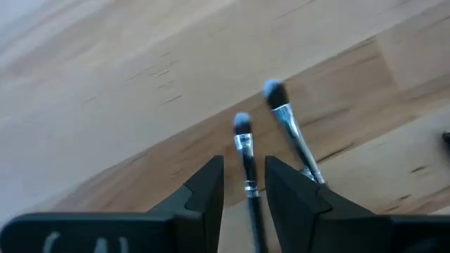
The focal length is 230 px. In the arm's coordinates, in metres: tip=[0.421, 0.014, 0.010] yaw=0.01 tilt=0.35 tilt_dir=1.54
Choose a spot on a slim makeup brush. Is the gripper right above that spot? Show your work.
Slim makeup brush: pixel (242, 122)
Spot straight below the gripper: (247, 167)
Error right in the picture ≈ -0.002 m
Error up in the picture ≈ 0.022 m
Picture right, in the arm's axes = (cos(yaw), sin(yaw)) = (cos(0.01), sin(0.01)) = (1.000, 0.010)
Picture up, in the arm's axes = (-sin(yaw), cos(yaw)) = (-0.010, 1.000)
Move = error right × picture right + error up × picture up = -0.002 × (1.000, 0.010) + 0.022 × (-0.010, 1.000) = (-0.002, 0.022) m
Goal = tip + move = (0.421, 0.014) + (-0.002, 0.022) = (0.419, 0.036) m
Length of the move = √((-0.002)² + 0.022²) = 0.022 m
Lined up (within 0.02 m)? 0.022 ≥ 0.02, so no
